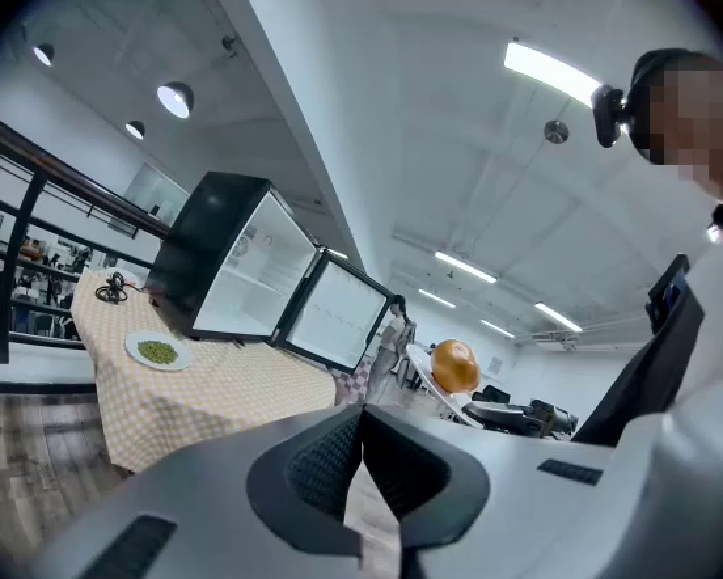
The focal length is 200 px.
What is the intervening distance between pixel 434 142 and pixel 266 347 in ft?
10.537

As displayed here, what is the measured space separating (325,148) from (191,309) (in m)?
1.816

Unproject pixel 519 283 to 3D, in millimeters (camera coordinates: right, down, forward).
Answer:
(3836, -205, 4104)

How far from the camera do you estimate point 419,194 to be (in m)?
3.463

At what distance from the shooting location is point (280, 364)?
66.3 cm

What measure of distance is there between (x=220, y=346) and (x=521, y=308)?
666.2 cm

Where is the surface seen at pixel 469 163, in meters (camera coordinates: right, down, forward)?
(1.553, -1.854, 2.436)

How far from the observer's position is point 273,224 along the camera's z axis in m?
0.711

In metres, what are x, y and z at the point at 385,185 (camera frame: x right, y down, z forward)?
(0.416, -1.795, 3.212)

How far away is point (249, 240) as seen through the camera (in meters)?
0.737

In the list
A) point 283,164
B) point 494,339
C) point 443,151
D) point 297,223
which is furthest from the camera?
point 494,339

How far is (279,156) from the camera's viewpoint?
8.677 feet

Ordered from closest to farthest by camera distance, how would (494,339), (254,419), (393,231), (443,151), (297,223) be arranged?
(254,419), (297,223), (443,151), (393,231), (494,339)

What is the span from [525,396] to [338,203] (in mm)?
7110

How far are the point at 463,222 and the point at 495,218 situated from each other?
0.649 m

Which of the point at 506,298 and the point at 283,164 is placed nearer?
the point at 283,164

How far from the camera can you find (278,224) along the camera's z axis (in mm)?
690

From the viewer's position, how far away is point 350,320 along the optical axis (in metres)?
0.917

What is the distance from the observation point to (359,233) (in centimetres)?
321.9

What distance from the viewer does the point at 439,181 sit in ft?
9.856

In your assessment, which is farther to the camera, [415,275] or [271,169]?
[415,275]

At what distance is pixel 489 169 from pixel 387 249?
3.031 metres

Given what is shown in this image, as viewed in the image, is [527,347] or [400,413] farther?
[527,347]
